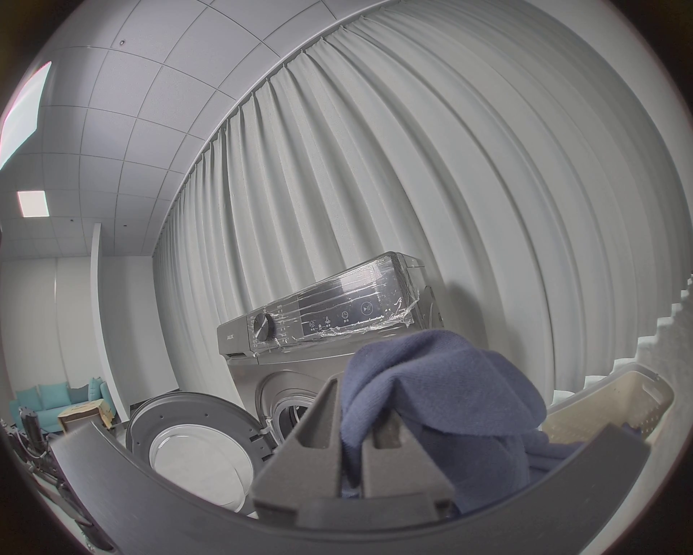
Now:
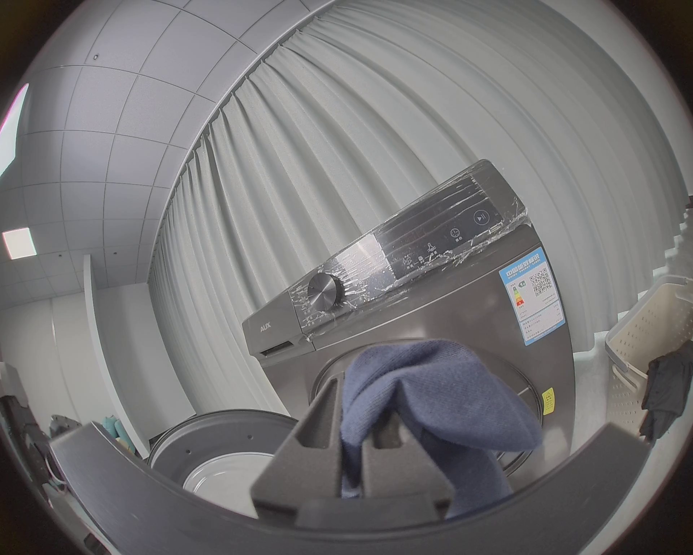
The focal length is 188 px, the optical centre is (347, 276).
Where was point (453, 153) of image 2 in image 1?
[437, 194]
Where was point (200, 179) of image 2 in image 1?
[212, 173]
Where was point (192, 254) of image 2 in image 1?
[195, 243]
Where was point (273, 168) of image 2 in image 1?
[275, 179]
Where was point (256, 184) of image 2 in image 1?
[259, 191]
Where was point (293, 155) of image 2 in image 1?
[293, 171]
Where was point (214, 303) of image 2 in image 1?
[209, 292]
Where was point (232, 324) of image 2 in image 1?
[222, 315]
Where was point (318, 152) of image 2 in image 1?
[316, 172]
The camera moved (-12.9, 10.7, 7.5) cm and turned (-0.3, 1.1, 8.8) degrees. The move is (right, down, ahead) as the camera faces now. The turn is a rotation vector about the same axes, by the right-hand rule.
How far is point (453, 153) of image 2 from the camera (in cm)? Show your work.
Same point in image 1: (437, 194)
Lens distortion: too large to triangulate
Depth ≈ 59.8 cm
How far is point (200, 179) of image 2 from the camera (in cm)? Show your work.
Same point in image 1: (212, 173)
Lens distortion: too large to triangulate
Depth ≈ 141.2 cm
